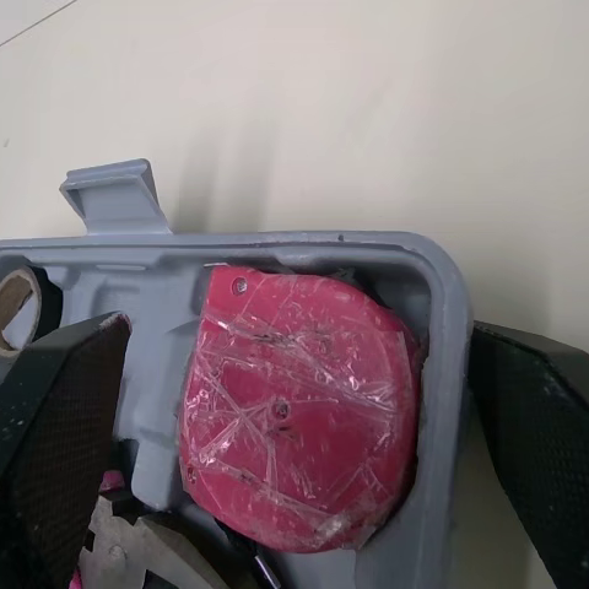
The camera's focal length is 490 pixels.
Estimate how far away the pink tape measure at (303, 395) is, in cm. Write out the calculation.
True span ≈ 5.6 cm
Edge pixels: (275, 549), (325, 277)
Apparent span = √((325 - 275)² + (549 - 277)²) = 277 px
Distance from the camera = focal length · true span / apparent span = 490 · 5.6 / 277 = 9.9 cm
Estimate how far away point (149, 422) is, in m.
0.144
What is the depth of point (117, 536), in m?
0.128
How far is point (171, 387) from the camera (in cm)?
14.2
